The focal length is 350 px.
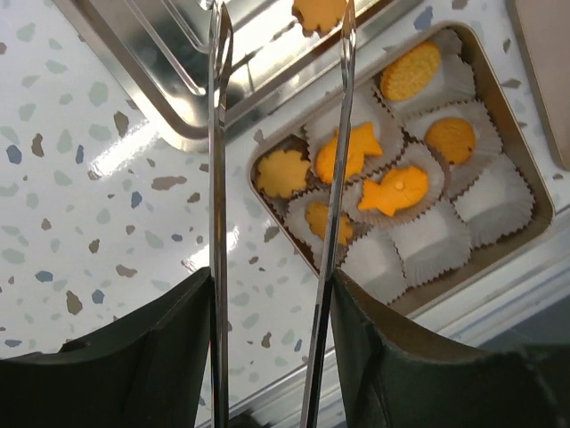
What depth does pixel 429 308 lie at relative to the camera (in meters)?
0.36

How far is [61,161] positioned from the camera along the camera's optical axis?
29.4 cm

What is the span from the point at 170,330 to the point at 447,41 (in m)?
0.26

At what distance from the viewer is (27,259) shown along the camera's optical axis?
319mm

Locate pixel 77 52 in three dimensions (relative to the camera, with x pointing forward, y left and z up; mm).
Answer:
(268, 167, 129)

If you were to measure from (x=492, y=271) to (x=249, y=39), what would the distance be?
315 mm

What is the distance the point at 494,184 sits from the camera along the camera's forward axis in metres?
0.31

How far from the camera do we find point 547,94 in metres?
0.29

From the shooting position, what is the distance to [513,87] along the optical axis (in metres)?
0.29

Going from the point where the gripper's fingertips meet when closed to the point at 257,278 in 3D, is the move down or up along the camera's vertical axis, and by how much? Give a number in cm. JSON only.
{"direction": "down", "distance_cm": 3.5}

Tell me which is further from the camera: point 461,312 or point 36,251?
point 461,312

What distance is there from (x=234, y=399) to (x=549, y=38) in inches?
17.90

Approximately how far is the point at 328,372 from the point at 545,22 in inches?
14.81

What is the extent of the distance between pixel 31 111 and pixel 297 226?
23.7 cm

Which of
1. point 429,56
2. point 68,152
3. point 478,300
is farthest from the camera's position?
point 478,300

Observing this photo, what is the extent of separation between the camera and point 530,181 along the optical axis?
10.89 inches

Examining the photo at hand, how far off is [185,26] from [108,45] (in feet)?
0.20

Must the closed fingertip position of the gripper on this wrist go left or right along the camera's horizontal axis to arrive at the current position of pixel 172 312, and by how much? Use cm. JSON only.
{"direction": "left", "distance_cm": 2.4}

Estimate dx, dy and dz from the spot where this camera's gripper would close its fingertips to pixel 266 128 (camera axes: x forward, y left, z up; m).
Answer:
(0.146, 0.012, 0.099)

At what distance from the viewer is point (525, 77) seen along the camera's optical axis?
0.29 metres

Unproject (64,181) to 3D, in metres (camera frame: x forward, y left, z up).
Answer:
(0.299, 0.197, 0.031)

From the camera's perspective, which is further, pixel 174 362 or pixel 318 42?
pixel 318 42

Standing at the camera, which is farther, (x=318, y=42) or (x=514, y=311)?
(x=514, y=311)

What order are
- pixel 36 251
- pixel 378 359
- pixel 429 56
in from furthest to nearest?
pixel 36 251, pixel 429 56, pixel 378 359

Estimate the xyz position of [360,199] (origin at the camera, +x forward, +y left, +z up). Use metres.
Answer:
(0.310, -0.062, 0.016)

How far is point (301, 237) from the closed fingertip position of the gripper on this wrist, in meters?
0.14

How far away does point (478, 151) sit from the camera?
29.6 centimetres
